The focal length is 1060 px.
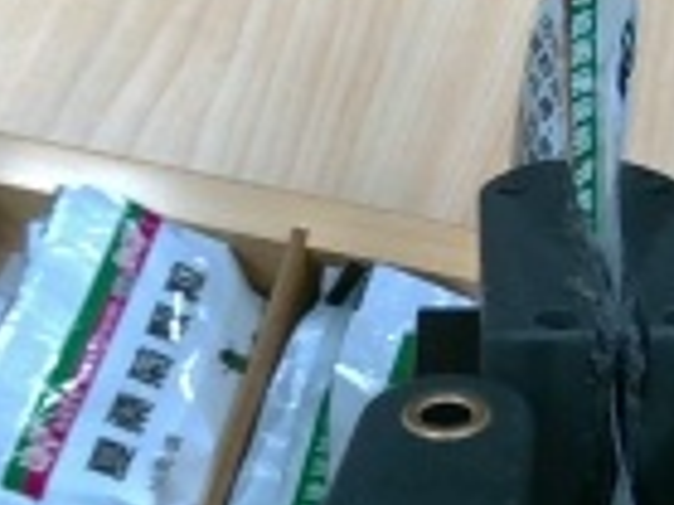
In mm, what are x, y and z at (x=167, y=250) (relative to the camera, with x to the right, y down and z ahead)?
(-32, 0, 211)

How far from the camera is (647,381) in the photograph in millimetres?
83

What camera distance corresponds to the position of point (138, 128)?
0.320 metres

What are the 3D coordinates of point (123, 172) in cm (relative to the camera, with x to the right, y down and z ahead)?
(-4.1, -1.6, 21.9)

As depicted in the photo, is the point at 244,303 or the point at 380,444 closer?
the point at 380,444

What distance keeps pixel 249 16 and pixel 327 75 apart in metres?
0.034

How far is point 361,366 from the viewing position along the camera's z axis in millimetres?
202

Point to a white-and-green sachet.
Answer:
(584, 36)

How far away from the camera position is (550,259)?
0.097 meters

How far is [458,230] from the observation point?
20.9cm

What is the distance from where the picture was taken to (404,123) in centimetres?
31.6

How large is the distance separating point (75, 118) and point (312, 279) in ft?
0.448

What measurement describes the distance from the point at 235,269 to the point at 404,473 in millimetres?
147

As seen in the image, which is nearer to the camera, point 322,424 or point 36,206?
point 322,424

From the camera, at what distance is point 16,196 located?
0.224m

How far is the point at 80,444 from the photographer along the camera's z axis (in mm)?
196

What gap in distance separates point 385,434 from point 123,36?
28.1 cm
